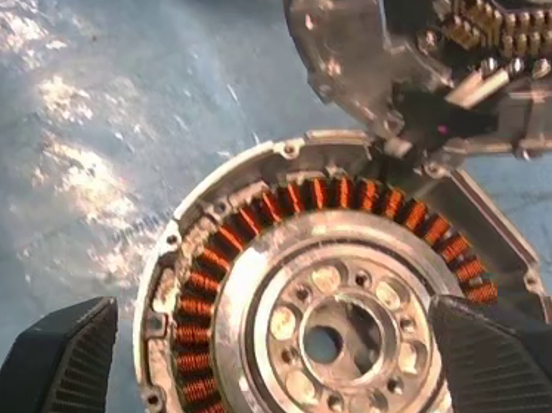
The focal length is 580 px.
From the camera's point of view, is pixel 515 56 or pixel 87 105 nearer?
pixel 515 56

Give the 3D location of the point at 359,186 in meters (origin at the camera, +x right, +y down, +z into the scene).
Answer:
(0.020, -0.005, 0.146)

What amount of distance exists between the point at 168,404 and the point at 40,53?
4.19 inches

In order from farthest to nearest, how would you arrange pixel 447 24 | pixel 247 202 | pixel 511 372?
pixel 247 202 > pixel 447 24 > pixel 511 372

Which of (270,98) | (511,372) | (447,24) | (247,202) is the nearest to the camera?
(511,372)

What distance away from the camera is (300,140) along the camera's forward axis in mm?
143

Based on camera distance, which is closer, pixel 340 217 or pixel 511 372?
pixel 511 372

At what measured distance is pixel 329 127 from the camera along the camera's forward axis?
0.175m

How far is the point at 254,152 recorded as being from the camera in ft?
0.459

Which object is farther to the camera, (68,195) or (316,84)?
(68,195)

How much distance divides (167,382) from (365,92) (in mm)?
79

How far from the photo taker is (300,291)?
139 mm

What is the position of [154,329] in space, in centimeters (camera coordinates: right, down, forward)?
(-2.8, 2.9, 13.2)

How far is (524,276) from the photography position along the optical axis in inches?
5.73

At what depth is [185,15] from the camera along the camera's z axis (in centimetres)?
17.5

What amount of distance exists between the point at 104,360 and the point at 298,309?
0.190 feet

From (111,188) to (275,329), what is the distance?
0.201ft

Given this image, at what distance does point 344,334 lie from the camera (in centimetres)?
14.5

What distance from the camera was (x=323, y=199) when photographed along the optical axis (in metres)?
0.144

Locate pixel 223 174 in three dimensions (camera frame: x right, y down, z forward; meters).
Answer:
(-0.012, -0.007, 0.138)

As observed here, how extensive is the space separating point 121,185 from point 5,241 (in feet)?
0.116

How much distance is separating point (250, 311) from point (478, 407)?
0.200 ft

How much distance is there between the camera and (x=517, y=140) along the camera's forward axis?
0.125m
